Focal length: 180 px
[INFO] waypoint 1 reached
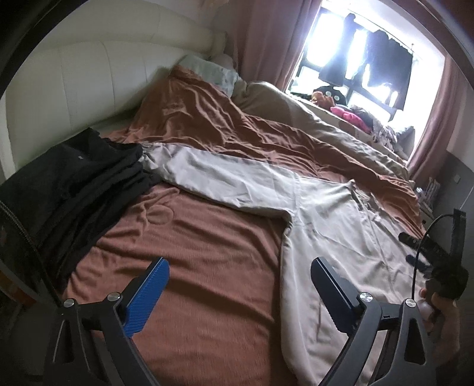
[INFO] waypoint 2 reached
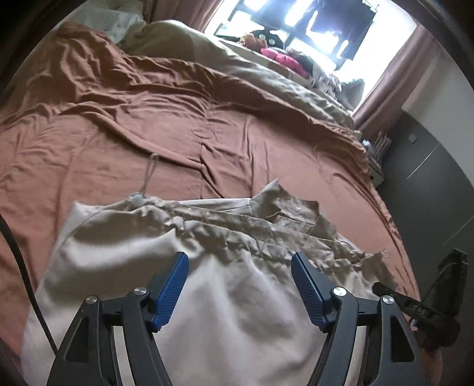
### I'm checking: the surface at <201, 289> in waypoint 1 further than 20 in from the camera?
no

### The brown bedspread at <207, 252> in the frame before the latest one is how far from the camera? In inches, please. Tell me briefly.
The depth is 11.4 in.

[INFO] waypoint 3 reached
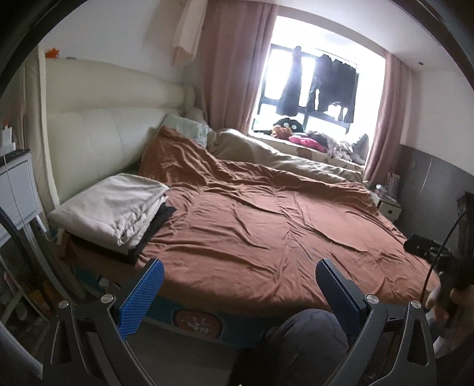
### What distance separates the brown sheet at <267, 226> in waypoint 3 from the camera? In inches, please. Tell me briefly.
Depth: 27.0 in.

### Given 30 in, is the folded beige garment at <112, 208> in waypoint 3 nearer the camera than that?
yes

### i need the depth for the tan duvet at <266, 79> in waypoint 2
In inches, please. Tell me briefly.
Depth: 28.7 in.

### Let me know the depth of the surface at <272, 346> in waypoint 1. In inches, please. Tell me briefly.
About 7.6 in.

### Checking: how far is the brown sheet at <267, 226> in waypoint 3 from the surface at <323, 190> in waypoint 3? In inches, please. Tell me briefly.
approx 24.9 in

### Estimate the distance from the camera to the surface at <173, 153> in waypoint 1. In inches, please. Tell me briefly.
Estimated at 19.2 in.

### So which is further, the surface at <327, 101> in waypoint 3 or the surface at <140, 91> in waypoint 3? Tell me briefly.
The surface at <327, 101> in waypoint 3 is further.

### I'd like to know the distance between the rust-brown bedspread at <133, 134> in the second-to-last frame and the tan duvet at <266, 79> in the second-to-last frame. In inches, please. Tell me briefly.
It comes to 28.6 in.

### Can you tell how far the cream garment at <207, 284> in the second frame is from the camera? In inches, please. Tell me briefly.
Looks like 7.4 in.

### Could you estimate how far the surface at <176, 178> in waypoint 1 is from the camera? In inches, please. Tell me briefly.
About 15.9 in from the camera.

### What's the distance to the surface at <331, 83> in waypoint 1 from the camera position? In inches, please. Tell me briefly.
56.5 in, roughly.

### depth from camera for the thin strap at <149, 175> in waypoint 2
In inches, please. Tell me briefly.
10.1 in from the camera.

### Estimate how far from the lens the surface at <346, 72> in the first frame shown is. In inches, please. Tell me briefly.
54.9 in.

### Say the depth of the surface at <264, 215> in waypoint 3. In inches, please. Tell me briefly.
About 30.1 in from the camera.

